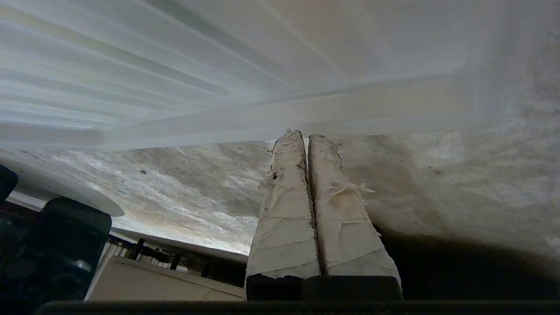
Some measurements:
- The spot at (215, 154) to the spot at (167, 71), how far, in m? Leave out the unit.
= 0.134
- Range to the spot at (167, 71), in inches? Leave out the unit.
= 9.1
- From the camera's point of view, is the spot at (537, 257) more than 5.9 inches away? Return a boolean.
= true
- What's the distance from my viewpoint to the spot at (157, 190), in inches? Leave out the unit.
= 21.6
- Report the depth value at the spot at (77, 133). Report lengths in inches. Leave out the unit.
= 16.6
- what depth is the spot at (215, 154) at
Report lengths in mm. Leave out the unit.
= 348
